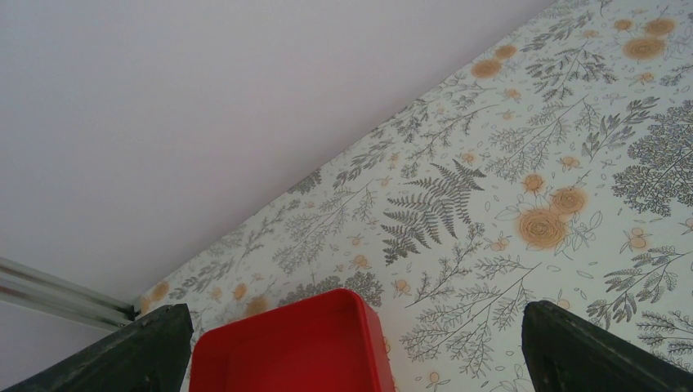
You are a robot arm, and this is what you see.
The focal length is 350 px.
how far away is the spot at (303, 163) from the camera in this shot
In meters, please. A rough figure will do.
0.52 m
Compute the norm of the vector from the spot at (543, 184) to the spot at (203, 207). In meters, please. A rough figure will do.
0.43 m
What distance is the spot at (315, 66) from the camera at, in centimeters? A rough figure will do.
44 cm
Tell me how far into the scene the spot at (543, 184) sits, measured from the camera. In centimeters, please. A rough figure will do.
38 cm
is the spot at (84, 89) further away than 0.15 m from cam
Yes
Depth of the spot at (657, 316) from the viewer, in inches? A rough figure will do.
11 in
